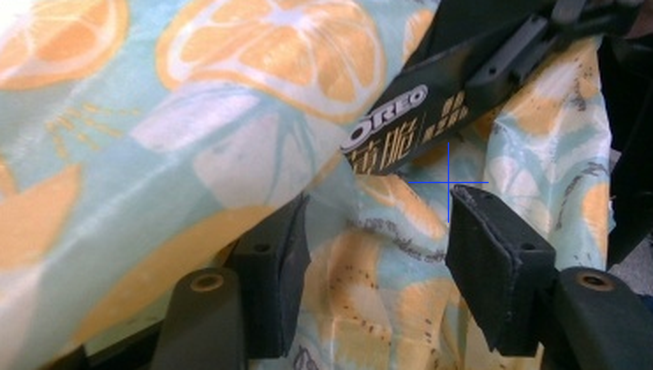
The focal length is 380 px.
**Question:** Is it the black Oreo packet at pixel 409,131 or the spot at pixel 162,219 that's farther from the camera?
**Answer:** The black Oreo packet at pixel 409,131

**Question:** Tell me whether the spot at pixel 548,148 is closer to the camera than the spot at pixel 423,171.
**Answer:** Yes

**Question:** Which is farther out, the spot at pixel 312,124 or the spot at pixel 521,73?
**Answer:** The spot at pixel 521,73

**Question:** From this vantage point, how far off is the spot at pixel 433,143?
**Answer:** 17.5cm

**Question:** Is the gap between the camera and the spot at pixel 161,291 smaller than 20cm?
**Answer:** Yes

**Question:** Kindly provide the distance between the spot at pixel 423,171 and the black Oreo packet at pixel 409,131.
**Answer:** 4.7cm

